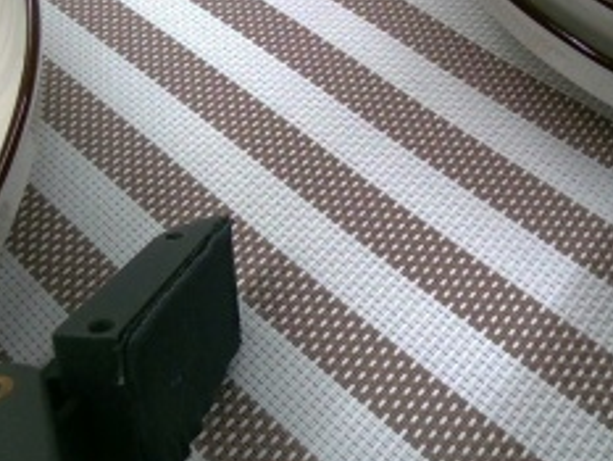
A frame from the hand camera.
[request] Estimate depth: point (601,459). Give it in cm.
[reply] 8.5
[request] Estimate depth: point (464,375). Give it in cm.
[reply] 9.5
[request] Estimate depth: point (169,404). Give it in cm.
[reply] 7.1
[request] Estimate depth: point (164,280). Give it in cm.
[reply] 7.2
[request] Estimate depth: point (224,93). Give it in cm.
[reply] 13.1
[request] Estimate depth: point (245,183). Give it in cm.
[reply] 11.9
